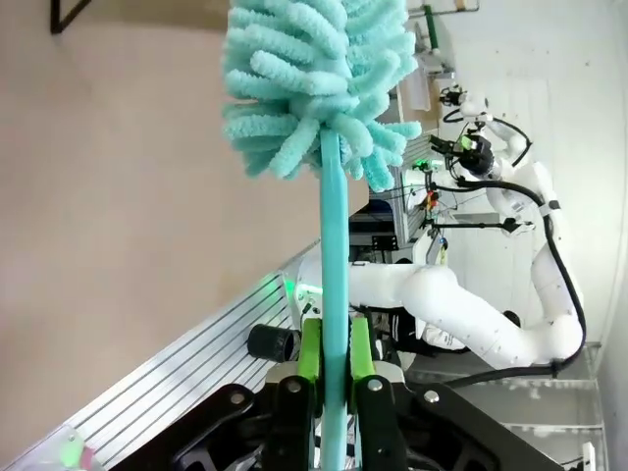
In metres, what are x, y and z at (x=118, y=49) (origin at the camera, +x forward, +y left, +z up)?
(0.320, 0.225, 0.219)

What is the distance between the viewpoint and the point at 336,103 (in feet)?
0.40

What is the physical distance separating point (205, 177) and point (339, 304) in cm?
38.7

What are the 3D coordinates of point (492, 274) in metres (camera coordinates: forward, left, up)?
(3.276, -1.778, -0.335)

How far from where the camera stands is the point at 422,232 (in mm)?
2226

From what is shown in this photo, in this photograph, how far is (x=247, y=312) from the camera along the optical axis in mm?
763

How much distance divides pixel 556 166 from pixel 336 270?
3.38m

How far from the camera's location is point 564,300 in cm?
66.2

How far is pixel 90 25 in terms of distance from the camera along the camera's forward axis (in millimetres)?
280

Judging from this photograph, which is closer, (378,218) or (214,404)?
(214,404)

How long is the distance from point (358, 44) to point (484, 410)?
3351 millimetres

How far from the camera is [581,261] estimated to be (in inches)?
106.99

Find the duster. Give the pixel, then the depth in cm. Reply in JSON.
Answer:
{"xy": [314, 79], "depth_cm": 11.3}

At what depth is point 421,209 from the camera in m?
2.15

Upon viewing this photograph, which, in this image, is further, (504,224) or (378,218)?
(378,218)

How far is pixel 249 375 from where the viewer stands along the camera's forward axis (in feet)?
2.51

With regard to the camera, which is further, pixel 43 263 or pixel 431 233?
pixel 431 233

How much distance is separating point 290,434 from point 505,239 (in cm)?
352.8
